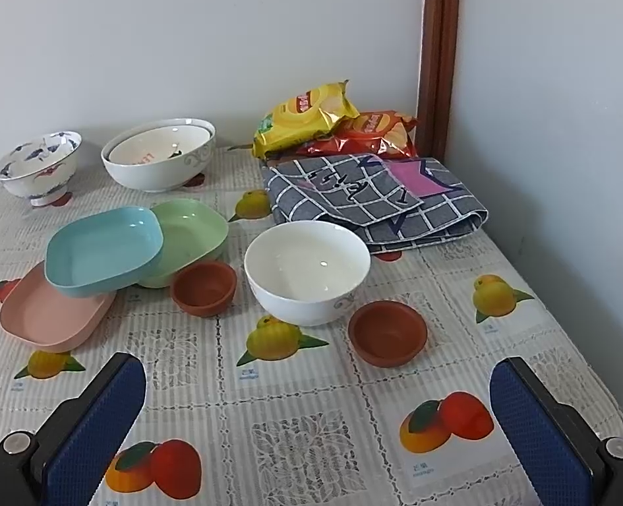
Compare the depth of the surface at (562, 400) and the surface at (577, 322). Which is farther? Reply in plain English. Answer: My answer is the surface at (577, 322).
Which lies at a shorter distance from the camera: the surface at (20, 117) or the surface at (188, 235)? Reply in plain English. Answer: It's the surface at (188, 235).
For the log: distance between the surface at (188, 235) and the surface at (297, 139)? Measure in cm. Roughly is fine. Reply in plain English. Answer: Somewhere around 25 centimeters.
Check whether the distance from the camera to the surface at (312, 141) exceeds 120 centimeters. True or false? Answer: False
From this vantage point, how far off is the surface at (361, 169)? Measure in cm. Roughly is fine. Reply in plain English. Answer: Approximately 56 centimeters.
the camera and the surface at (297, 139) more than 30 centimeters apart? True or false? Answer: True
